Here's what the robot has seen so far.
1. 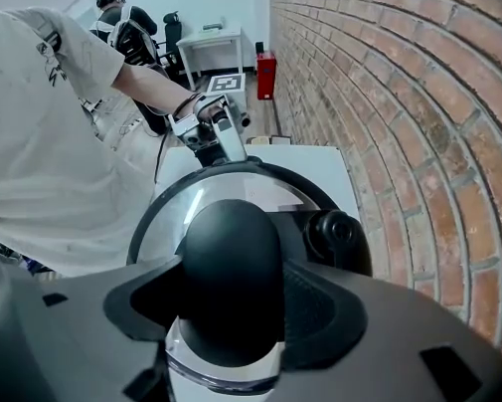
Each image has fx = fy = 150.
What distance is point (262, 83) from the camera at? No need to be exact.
approximately 146 cm
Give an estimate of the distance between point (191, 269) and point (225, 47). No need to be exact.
approximately 279 cm
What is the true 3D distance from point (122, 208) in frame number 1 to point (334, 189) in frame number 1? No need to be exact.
approximately 57 cm
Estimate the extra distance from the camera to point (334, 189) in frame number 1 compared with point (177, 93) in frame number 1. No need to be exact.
approximately 16 cm
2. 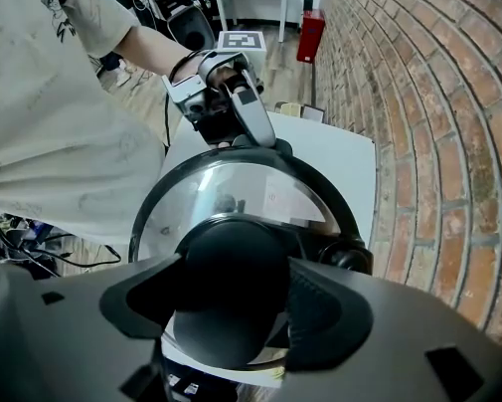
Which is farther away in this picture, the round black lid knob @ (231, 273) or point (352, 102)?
point (352, 102)
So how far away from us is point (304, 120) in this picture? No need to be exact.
approximately 39 cm
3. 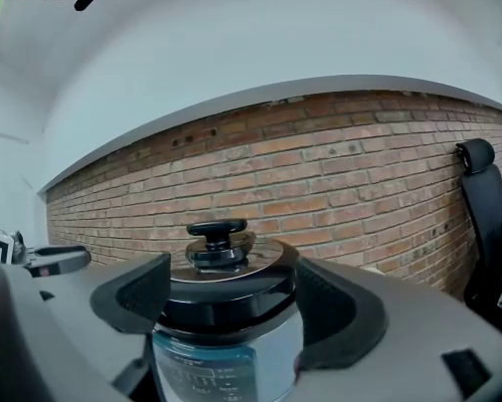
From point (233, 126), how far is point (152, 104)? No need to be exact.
approximately 36 cm
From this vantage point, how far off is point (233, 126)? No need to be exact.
approximately 56 cm
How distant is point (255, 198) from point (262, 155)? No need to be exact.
approximately 16 cm
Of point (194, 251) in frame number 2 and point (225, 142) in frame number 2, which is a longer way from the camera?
point (225, 142) in frame number 2
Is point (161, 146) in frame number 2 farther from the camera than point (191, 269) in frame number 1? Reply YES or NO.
YES
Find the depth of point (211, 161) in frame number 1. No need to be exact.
approximately 26 cm
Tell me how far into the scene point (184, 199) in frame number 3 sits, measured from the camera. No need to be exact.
approximately 59 cm
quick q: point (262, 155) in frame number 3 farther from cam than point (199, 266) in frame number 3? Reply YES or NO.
YES
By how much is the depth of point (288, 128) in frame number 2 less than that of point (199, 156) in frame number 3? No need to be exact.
19 cm
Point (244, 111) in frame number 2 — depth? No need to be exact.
approximately 15 cm
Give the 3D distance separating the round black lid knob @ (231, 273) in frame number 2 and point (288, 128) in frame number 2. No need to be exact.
approximately 40 cm
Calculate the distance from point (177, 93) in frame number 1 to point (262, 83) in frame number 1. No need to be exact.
approximately 169 cm
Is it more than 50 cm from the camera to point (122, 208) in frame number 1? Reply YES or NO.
NO
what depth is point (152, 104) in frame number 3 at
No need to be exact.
approximately 46 cm
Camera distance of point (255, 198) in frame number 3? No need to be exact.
approximately 54 cm
